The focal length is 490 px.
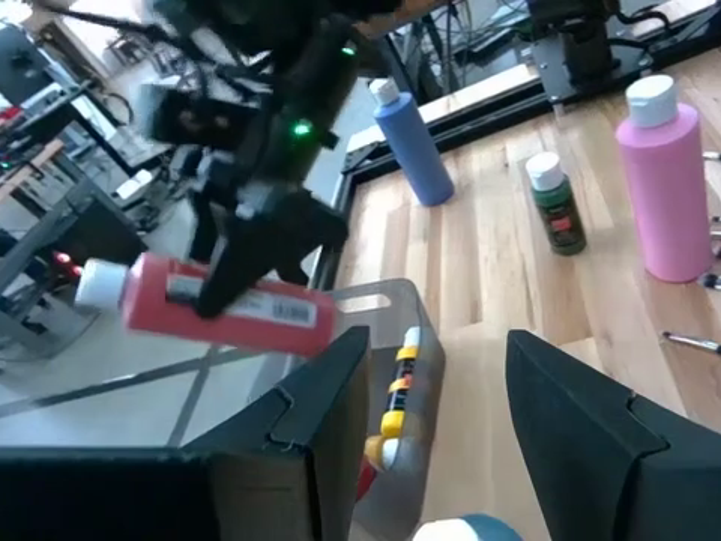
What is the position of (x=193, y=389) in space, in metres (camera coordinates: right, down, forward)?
(-0.709, 0.509, 2.120)

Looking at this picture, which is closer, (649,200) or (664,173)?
(664,173)

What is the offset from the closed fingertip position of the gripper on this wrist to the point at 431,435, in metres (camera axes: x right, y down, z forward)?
(0.040, 0.114, 0.284)

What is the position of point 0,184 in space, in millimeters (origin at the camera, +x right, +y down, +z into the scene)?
(-2209, -531, 3146)

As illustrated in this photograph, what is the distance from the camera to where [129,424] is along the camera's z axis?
7.148ft

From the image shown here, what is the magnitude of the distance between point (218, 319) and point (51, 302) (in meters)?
3.949

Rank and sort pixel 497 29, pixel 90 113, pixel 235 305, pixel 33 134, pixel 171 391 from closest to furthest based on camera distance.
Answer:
pixel 235 305
pixel 171 391
pixel 497 29
pixel 33 134
pixel 90 113

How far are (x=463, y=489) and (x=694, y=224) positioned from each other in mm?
255

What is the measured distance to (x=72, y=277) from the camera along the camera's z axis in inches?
126.03

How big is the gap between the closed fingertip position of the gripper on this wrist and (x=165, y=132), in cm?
23.1

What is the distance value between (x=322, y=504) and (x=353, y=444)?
2.0 centimetres

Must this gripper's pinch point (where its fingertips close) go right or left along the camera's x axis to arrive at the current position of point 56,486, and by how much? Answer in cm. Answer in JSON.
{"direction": "left", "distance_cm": 4.0}

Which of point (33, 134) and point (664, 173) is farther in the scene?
point (33, 134)

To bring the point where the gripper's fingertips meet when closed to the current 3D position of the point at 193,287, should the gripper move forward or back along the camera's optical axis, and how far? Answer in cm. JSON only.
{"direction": "forward", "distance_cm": 20.1}

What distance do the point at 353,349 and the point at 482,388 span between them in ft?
1.088

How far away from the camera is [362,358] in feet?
0.296

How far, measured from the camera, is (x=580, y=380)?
2.99 inches

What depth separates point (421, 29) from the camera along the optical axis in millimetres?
2449

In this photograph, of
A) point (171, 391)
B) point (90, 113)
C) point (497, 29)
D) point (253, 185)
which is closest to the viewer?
point (253, 185)

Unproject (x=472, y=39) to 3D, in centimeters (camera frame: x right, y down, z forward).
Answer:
(61.4, -126.1, 262.0)

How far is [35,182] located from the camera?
3522 millimetres

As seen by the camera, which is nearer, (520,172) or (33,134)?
(520,172)

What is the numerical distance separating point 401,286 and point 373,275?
0.533ft

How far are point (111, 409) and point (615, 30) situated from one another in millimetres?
2474

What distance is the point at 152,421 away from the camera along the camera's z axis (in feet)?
6.909

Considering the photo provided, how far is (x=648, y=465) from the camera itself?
0.176 feet

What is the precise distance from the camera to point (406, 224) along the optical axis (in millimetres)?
623
